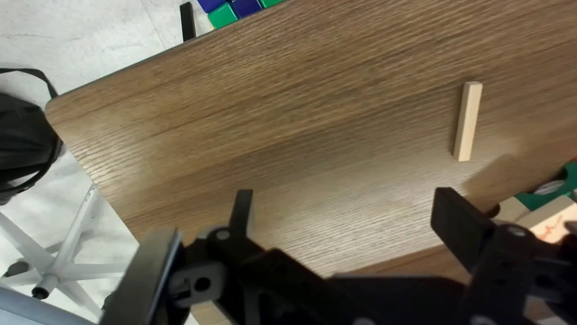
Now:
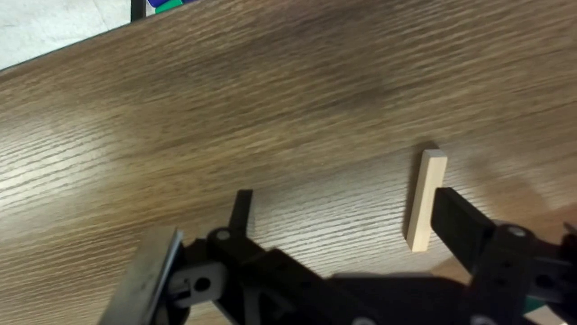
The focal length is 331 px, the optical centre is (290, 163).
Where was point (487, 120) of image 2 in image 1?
[508, 58]
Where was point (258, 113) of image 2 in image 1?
[352, 61]
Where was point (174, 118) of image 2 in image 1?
[296, 68]
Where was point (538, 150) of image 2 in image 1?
[546, 78]
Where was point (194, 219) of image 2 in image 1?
[302, 144]
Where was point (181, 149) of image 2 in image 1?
[298, 90]
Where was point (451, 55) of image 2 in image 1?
[482, 13]
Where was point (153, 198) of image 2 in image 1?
[275, 129]
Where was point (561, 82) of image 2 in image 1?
[558, 27]
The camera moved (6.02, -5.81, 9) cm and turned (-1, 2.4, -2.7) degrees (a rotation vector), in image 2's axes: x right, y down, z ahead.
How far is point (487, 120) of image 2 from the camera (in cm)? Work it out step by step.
Match in image 1: (508, 58)
Lens distortion: small
Corrected for the turn = (508, 58) rotated by (1, -2.4, 2.7) degrees = (494, 64)
Parallax in y = 64 - 120 = -56 px
Pixels from centre = 64 - 163 = -99 px
Depth = (focal length * move down - pixels from centre * move ahead) / parallax = (331 * (-5.81) - (-99) * 9) / (-56) = (-1923.11 - (-891)) / (-56) = -1032.11 / (-56) = 18.4 cm
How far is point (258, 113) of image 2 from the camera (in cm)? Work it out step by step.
Match in image 1: (352, 61)
Lens distortion: small
Corrected for the turn = (352, 61) rotated by (1, -2.4, 2.7) degrees = (343, 58)
Parallax in x = 343 - 258 = 85 px
Pixels from centre = 343 - 290 = 53 px
Depth = (focal length * move right - pixels from centre * move ahead) / parallax = (331 * 6.02 - 53 * 9) / 85 = (1992.62 - 477) / 85 = 1515.62 / 85 = 17.8 cm
